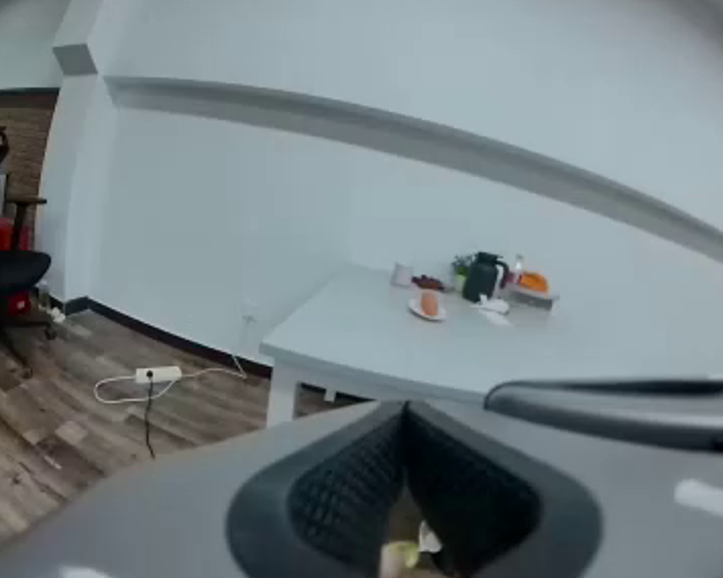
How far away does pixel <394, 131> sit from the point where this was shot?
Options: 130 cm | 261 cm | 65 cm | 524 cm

130 cm

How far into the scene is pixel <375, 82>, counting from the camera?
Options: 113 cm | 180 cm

113 cm

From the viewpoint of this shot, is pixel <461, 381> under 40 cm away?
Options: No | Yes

No

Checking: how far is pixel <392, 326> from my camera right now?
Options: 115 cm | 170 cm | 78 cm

78 cm

